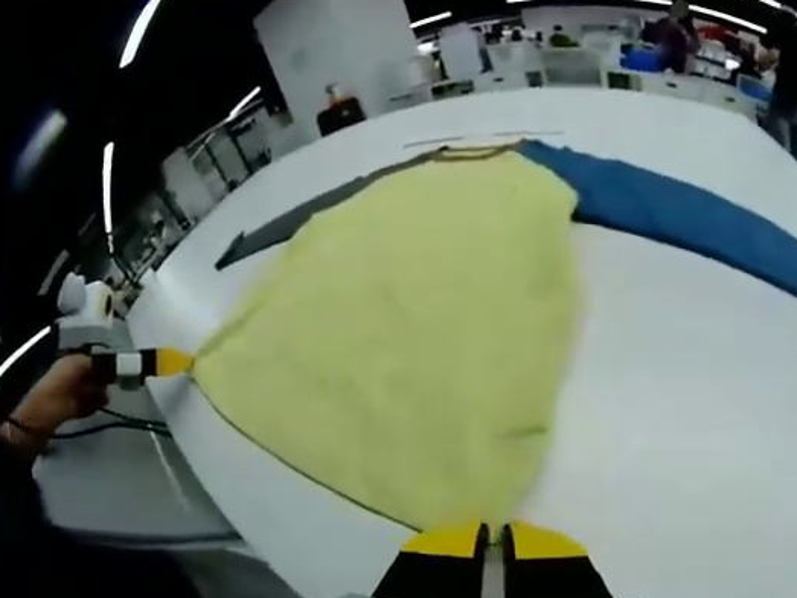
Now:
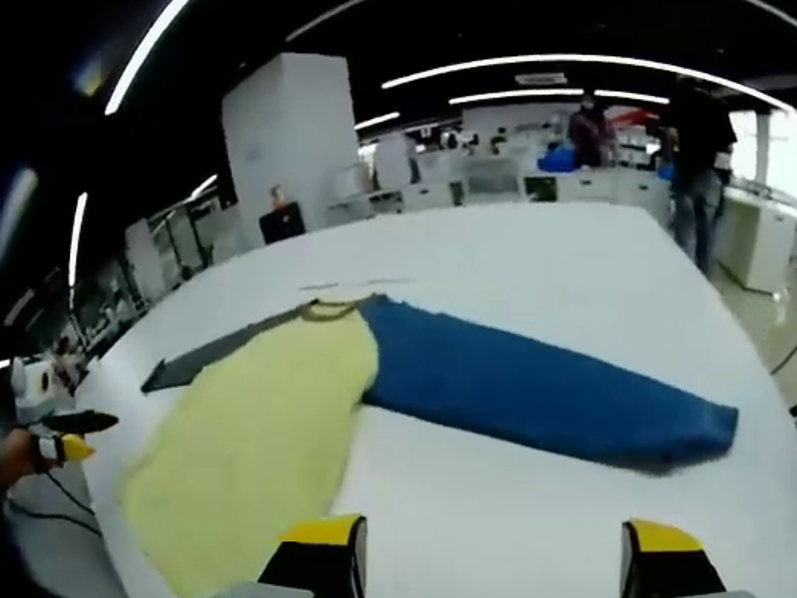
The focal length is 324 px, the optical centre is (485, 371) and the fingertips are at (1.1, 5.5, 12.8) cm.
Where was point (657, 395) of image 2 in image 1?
out of view
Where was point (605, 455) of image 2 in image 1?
out of view
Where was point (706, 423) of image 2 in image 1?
out of view
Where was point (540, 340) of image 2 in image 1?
[719, 196]
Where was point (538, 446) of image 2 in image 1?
[754, 275]
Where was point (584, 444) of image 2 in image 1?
[785, 282]
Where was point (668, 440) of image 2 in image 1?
out of view
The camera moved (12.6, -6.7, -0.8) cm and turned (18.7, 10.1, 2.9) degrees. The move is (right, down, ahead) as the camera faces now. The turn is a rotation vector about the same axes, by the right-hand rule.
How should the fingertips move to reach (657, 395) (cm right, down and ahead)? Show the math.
Same point in image 1: out of view, so can't triangulate
Depth ≈ 23.3 cm
Right of the camera ≈ 13.8 cm
Down from the camera ≈ 1.9 cm
From the fingertips = (right, down, depth) - fingertips = (13.8, 1.9, 23.3) - (1.1, 5.5, 12.8) = (12.7, -3.6, 10.5) cm
Between the fingers? no
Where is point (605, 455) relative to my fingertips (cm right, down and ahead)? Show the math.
Same point in image 1: out of view, so can't triangulate
Depth ≈ 20.0 cm
Right of the camera ≈ 8.0 cm
Down from the camera ≈ 5.6 cm
From the fingertips = (right, down, depth) - fingertips = (8.0, 5.6, 20.0) - (1.1, 5.5, 12.8) = (6.9, 0.1, 7.2) cm
Between the fingers? no
